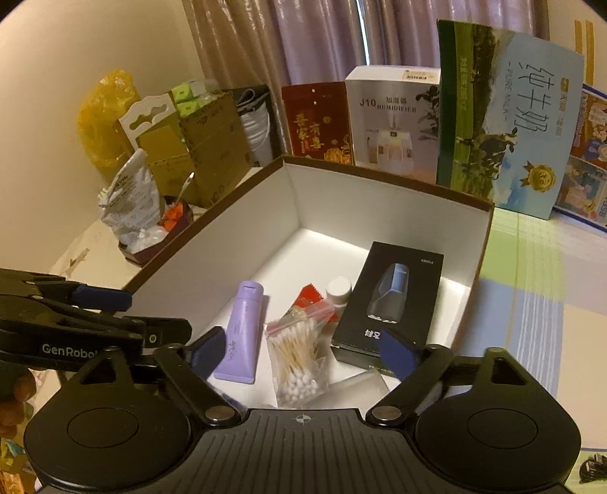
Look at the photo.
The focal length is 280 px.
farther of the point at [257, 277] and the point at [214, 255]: the point at [257, 277]
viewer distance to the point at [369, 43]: 92.0 centimeters
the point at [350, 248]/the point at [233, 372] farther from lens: the point at [350, 248]
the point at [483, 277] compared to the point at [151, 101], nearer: the point at [483, 277]
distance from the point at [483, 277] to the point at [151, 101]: 145.4 centimeters
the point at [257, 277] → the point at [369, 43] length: 115.9 centimeters
